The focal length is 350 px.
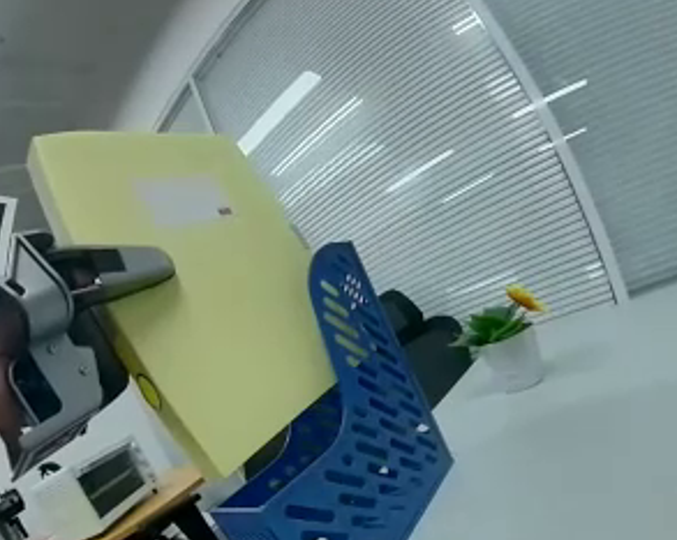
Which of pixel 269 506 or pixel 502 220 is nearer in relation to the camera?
pixel 269 506

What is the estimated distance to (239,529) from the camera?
0.216 metres

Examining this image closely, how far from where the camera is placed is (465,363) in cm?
87.5

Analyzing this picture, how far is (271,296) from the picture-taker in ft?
1.151

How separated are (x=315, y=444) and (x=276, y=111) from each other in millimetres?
1333

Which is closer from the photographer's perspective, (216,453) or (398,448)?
(216,453)

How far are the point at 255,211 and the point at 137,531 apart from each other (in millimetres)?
1508

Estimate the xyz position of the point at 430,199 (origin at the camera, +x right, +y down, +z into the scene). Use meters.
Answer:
(0.270, -0.219, 1.059)

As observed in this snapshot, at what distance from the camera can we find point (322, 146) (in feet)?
4.192

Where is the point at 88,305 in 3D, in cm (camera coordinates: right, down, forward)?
(-17.0, 1.5, 22.3)

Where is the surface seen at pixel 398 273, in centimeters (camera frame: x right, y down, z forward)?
(19.3, 0.7, 114.4)

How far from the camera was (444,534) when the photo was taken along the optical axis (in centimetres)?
24.2

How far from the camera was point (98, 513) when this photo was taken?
95.8cm

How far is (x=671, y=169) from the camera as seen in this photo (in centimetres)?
66.4

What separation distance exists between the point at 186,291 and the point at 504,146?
3.025 ft

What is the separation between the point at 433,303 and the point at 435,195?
330 millimetres

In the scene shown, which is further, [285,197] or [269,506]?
[285,197]

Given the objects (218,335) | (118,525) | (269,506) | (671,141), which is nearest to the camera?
(269,506)

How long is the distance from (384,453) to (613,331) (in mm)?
558

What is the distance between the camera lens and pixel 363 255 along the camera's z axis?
3.990ft

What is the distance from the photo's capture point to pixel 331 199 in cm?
127.5

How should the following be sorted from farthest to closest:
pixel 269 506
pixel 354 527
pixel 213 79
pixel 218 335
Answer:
pixel 213 79
pixel 218 335
pixel 354 527
pixel 269 506

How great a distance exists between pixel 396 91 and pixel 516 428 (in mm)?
1047
